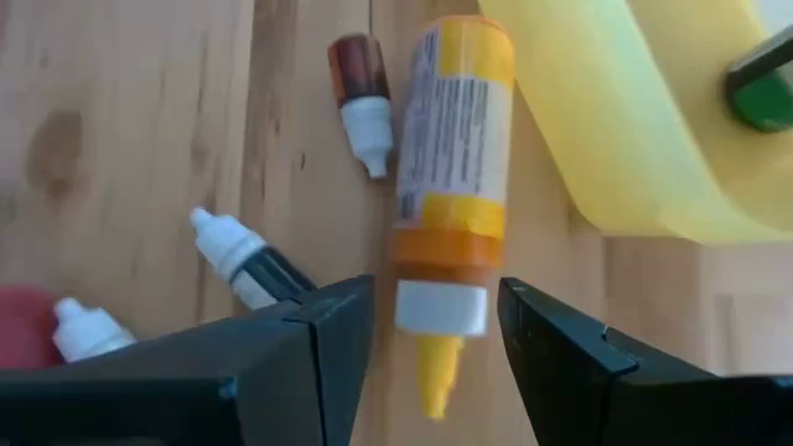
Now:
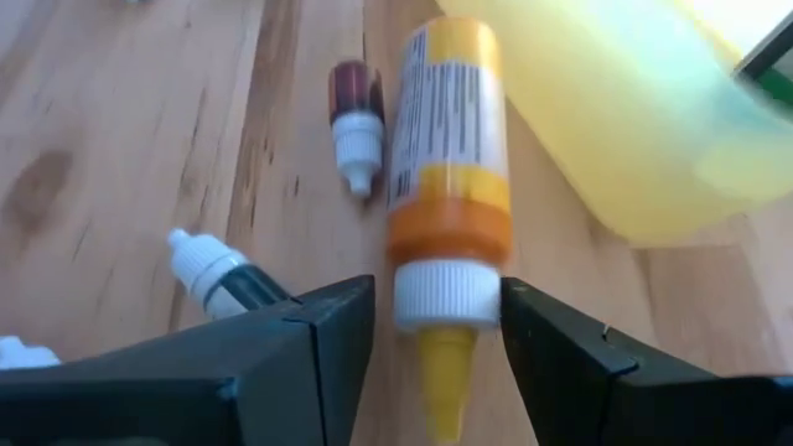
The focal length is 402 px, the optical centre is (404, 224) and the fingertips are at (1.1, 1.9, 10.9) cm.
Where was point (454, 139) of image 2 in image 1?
[457, 168]
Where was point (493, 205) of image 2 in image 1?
[489, 233]
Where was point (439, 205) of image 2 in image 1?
[439, 235]
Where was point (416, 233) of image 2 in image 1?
[417, 258]
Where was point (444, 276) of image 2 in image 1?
[441, 297]
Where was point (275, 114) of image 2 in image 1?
[279, 80]
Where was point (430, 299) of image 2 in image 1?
[428, 314]
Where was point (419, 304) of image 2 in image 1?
[418, 317]
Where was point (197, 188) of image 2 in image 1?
[208, 158]
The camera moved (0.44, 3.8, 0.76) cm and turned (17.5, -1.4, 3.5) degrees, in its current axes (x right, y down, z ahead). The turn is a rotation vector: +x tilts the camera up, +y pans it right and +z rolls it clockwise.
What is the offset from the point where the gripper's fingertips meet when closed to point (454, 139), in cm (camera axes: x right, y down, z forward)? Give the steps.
Match in image 1: (457, 168)
Lens distortion: small
Without the rotation = (457, 168) rotated by (-17.5, 1.4, -3.5) degrees = (468, 288)
Disparity in y = 288 - 139 = 149 px
Pixels from centre = 288 - 224 = 64 px
Depth = (focal length * move down - pixels from centre * move ahead) / disparity = (402 * 3.8 - 64 * 0.76) / 149 = (1527.6 - 48.64) / 149 = 1478.96 / 149 = 9.9 cm
Right of the camera = (x - centre x) * depth / focal length = (454 - 404) * 9.9 / 402 = 1.2 cm
Down from the camera = (y - centre y) * depth / focal length = (139 - 224) * 9.9 / 402 = -2.1 cm
Offset = (right, down, depth) - fingertips = (1.2, -2.1, 9.9) - (1.1, 1.9, 10.9) = (0.1, -4.0, -1.0) cm
If I closed now, would that point be between the fingertips? no
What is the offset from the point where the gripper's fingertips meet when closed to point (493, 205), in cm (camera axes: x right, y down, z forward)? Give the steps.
Match in image 1: (489, 233)
Lens distortion: small
Without the rotation = (489, 233) rotated by (-17.5, 1.4, -3.5) degrees = (509, 355)
Disparity in y = 355 - 205 = 150 px
Pixels from centre = 355 - 224 = 131 px
Depth = (focal length * move down - pixels from centre * move ahead) / disparity = (402 * 3.8 - 131 * 0.76) / 150 = (1527.6 - 99.56) / 150 = 1428.04 / 150 = 9.5 cm
Right of the camera = (x - centre x) * depth / focal length = (493 - 404) * 9.5 / 402 = 2.1 cm
Down from the camera = (y - centre y) * depth / focal length = (205 - 224) * 9.5 / 402 = -0.4 cm
Offset = (right, down, depth) - fingertips = (2.1, -0.4, 9.5) - (1.1, 1.9, 10.9) = (1.0, -2.3, -1.4) cm
If I closed now, would that point be between the fingertips? no
